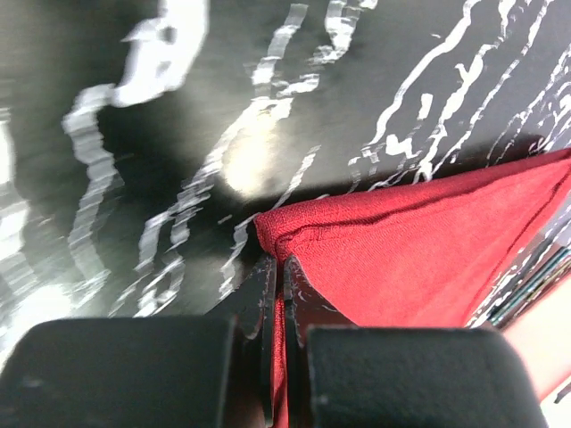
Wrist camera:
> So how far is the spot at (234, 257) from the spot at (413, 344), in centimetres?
Roughly 11.8 cm.
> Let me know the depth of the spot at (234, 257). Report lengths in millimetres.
Roughly 146 mm.
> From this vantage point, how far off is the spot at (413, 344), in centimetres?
Roughly 3.3 cm.
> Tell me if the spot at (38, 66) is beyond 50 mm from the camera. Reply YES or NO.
YES.
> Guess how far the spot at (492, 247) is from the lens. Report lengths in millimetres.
Roughly 260 mm.
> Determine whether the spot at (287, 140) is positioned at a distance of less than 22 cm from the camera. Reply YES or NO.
YES.
